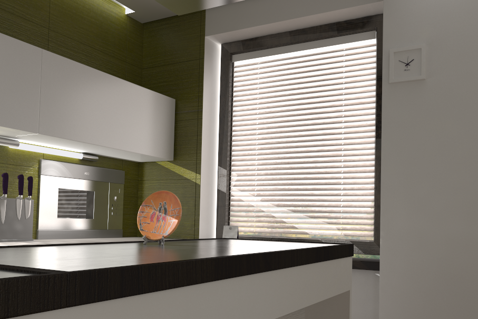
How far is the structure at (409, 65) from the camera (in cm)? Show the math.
Edge pixels: (407, 46), (407, 80)
Real span ≈ 17.9 cm
Apparent span = 80 - 46 = 34 px
Focal length ≈ 470 px
Distance = focal length × real span / apparent span = 470 × 17.9 / 34 = 247.4 cm
